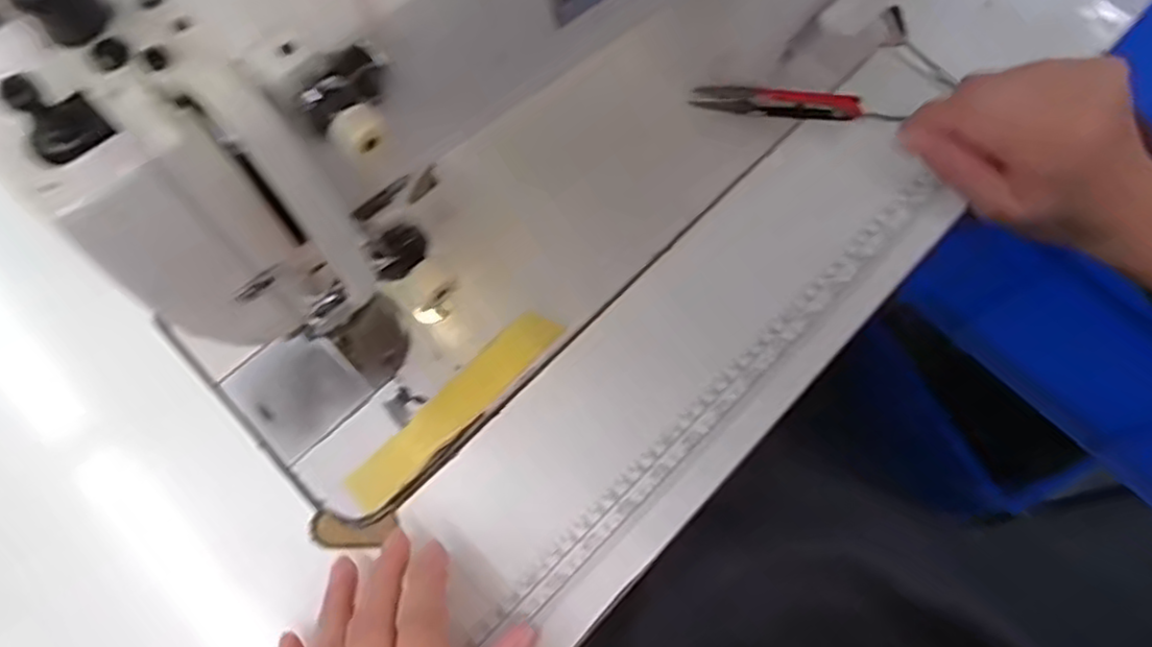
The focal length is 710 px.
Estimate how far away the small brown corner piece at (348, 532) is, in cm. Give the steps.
Endpoints: (309, 524), (397, 526)
Real size ≈ 4.5 cm
Apparent size = √((397 − 309)² + (526 − 524)²) = 88 px
Depth = focal length × real size / apparent size = 710 × 4.5 / 88 = 36.3 cm
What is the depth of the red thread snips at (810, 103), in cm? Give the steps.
Endpoints: (692, 99), (906, 116)
Real size ≈ 13.5 cm
Apparent size = √((906 − 692)² + (116 − 99)²) = 215 px
Depth = focal length × real size / apparent size = 710 × 13.5 / 215 = 44.6 cm
